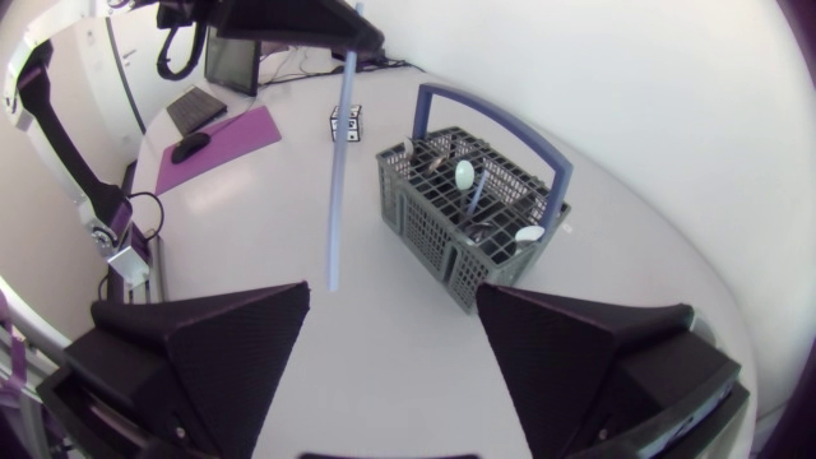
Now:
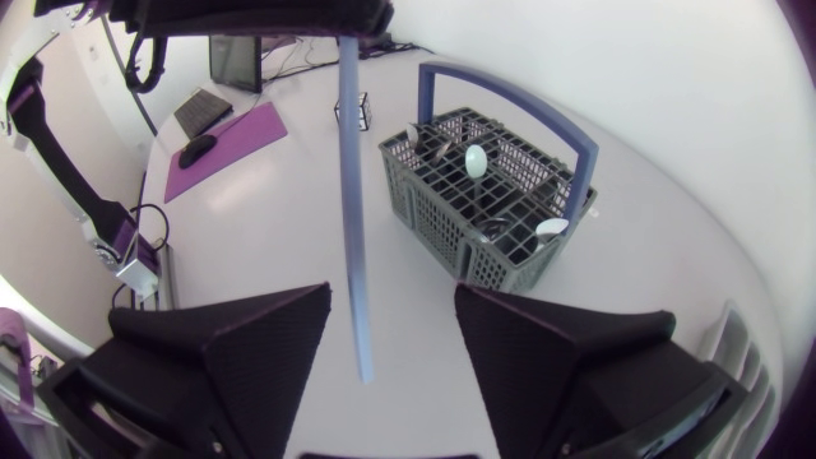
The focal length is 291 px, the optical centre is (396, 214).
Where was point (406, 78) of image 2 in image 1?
[399, 95]
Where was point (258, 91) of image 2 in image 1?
[253, 94]
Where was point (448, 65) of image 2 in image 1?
[444, 87]
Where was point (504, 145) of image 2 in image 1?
[488, 163]
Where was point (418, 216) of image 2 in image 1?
[408, 221]
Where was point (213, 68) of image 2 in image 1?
[207, 67]
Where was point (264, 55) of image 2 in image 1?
[261, 59]
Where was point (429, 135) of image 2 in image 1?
[422, 149]
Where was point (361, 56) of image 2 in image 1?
[356, 69]
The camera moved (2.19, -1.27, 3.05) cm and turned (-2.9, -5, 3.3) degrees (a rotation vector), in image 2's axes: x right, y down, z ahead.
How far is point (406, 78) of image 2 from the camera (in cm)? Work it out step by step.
Same point in image 1: (399, 95)
Lens distortion: too large to triangulate
Depth ≈ 73.2 cm
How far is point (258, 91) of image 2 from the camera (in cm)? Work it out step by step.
Same point in image 1: (253, 94)
Lens distortion: too large to triangulate
Depth ≈ 78.2 cm
